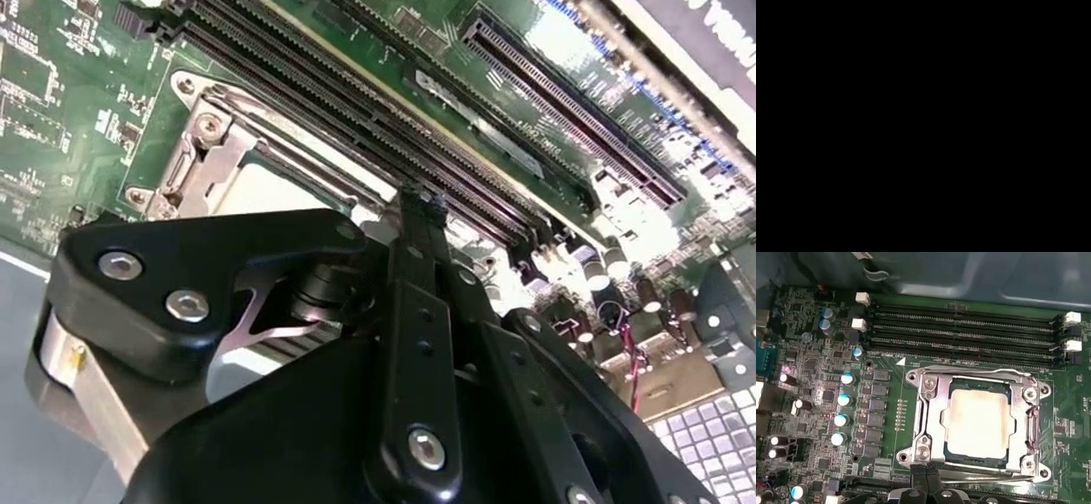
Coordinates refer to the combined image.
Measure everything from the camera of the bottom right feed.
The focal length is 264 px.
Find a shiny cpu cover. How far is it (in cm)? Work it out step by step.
Position in the image: (979, 374)
Edge pixels: (973, 483), (979, 370)
Span in the image = √((979 - 973)² + (483 - 370)²) = 113 px
Real span ≈ 7.5 cm
Depth = focal length × real span / span in the image = 264 × 7.5 / 113 = 17.5 cm
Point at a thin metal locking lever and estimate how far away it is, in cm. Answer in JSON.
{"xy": [988, 480], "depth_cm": 17.1}
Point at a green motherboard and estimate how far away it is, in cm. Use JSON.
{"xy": [1089, 410], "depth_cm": 18.2}
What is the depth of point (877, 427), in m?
0.180
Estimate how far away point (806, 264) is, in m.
0.172
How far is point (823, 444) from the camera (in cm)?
18.0
